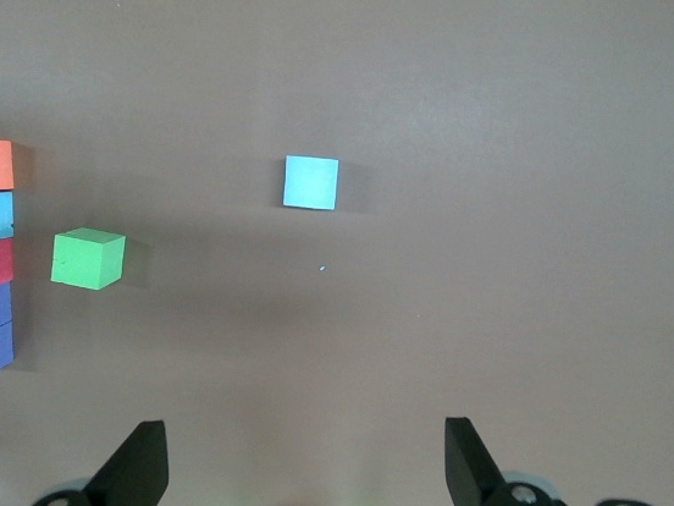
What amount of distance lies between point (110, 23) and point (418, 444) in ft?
2.273

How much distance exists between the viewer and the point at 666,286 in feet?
2.060

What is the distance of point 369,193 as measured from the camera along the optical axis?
61.3cm

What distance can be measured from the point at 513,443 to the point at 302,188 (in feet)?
1.549

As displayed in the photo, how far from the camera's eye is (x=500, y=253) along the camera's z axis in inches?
24.59

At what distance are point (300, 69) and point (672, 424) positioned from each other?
2.324 ft

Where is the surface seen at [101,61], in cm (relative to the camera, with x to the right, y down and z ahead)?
(-29.5, -24.0, 58.8)

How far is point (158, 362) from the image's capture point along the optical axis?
0.663 meters

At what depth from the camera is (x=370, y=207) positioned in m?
0.616

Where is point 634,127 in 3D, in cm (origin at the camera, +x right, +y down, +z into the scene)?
(37.5, -15.8, 59.1)

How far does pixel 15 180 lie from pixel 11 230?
0.068 metres

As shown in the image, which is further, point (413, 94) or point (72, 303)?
point (72, 303)

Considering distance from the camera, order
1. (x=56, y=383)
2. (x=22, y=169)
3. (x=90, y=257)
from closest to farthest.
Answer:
1. (x=90, y=257)
2. (x=22, y=169)
3. (x=56, y=383)

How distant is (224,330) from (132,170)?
0.244 m

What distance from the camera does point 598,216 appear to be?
2.011ft

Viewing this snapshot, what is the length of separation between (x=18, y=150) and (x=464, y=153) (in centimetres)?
57.7

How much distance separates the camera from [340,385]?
664 mm

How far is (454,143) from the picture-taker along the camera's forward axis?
1.967ft

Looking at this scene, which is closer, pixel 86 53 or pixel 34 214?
pixel 86 53

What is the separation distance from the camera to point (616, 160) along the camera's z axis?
0.599 metres

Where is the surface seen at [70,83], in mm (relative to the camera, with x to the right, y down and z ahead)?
(-338, -214, 594)

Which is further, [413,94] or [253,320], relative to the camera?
[253,320]

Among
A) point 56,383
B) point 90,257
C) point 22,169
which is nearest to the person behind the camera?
point 90,257
